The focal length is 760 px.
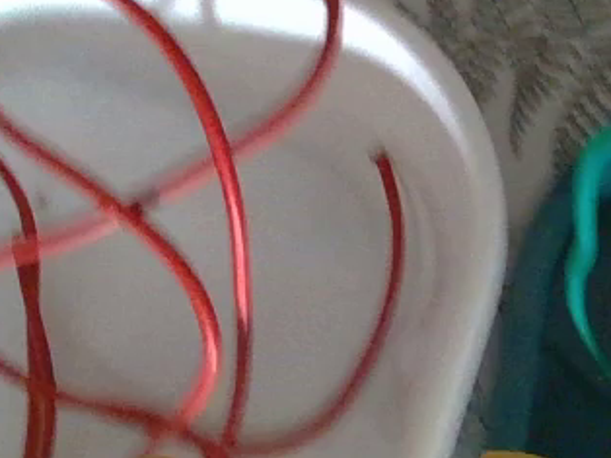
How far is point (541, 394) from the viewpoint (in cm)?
18.5

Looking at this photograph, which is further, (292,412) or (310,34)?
(292,412)

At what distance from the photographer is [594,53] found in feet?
0.675

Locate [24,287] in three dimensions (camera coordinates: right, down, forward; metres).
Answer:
(-0.073, 0.015, 0.199)

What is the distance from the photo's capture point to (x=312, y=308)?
19.4 cm

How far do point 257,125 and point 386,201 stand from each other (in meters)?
0.039

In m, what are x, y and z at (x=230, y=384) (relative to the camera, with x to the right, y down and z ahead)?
(-0.019, 0.039, 0.192)

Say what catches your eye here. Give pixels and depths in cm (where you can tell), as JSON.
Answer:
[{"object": "green cable", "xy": [582, 248]}, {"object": "red cable", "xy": [224, 195]}, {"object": "white tray", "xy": [466, 178], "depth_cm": 13.7}]

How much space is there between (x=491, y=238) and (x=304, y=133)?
77 millimetres

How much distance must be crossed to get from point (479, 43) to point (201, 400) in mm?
121

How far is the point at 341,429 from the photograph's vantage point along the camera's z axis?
0.188 meters

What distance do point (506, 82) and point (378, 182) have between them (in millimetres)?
48

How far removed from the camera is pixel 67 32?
19.3 cm

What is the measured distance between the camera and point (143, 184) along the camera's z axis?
7.94 inches

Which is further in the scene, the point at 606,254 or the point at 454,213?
the point at 606,254

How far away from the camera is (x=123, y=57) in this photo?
196mm

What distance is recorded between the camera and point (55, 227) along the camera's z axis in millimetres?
201
